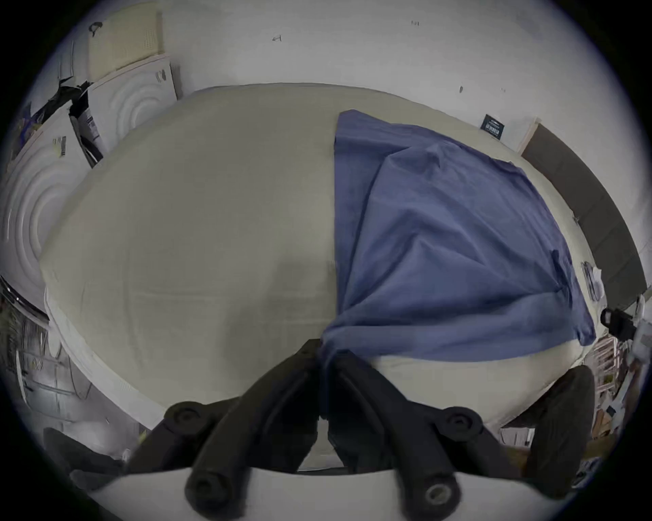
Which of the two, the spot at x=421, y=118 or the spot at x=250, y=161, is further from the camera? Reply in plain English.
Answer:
The spot at x=421, y=118.
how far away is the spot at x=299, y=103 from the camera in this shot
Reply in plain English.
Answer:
Its depth is about 40.2 cm.
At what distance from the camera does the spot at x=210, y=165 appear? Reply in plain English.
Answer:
I'd estimate 22.6 cm.
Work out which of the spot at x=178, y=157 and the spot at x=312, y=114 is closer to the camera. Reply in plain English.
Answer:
The spot at x=178, y=157 is nearer.
